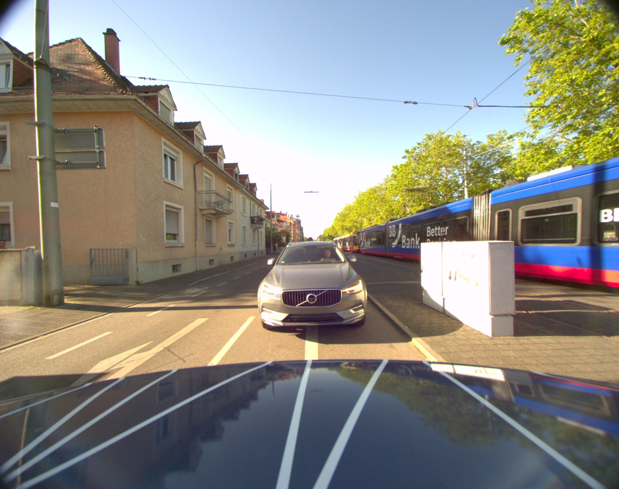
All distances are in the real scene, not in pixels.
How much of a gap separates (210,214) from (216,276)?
4.67 metres

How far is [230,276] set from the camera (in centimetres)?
1323

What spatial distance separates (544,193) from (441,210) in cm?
501

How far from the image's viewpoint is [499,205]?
314 inches

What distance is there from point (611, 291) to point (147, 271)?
48.9ft

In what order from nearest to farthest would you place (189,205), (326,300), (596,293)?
(326,300)
(596,293)
(189,205)

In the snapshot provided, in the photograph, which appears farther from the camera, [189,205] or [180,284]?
[189,205]

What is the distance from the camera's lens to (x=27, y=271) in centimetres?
578

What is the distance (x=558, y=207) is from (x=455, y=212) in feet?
14.0

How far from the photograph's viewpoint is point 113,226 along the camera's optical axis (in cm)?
925

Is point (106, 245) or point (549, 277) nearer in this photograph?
point (549, 277)

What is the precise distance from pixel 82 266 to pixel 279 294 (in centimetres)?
1061

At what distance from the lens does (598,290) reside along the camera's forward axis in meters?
5.46

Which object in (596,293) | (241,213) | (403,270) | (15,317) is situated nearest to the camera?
(15,317)

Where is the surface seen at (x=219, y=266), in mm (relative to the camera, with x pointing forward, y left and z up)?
(17340, 6982, -1719)

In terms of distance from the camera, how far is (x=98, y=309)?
633cm

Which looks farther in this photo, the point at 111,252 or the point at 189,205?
the point at 189,205

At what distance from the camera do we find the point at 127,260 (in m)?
8.99

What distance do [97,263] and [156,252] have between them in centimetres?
206

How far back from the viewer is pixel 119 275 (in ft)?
30.2

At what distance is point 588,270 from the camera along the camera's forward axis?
5540 millimetres

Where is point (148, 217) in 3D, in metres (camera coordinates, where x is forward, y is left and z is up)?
(10.04, 7.19, 1.19)

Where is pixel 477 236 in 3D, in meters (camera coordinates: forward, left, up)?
(8.81, -6.61, 0.29)
